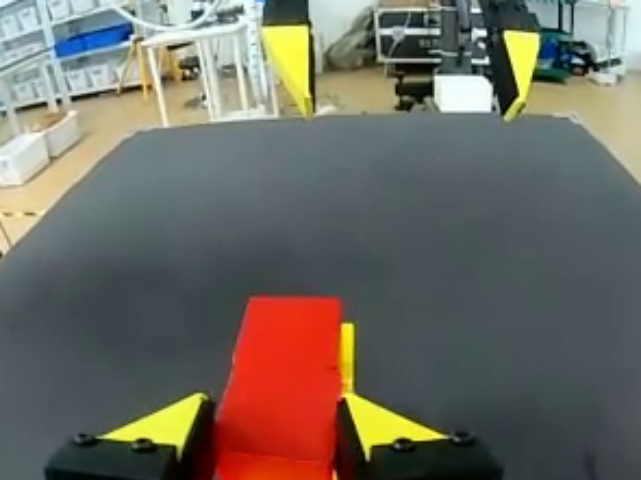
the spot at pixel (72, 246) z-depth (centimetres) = 40.4
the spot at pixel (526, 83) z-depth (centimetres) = 17.5
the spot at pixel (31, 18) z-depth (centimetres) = 369.6
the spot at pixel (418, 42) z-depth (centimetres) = 332.9
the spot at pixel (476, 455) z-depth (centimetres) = 7.5
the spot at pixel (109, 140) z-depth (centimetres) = 294.3
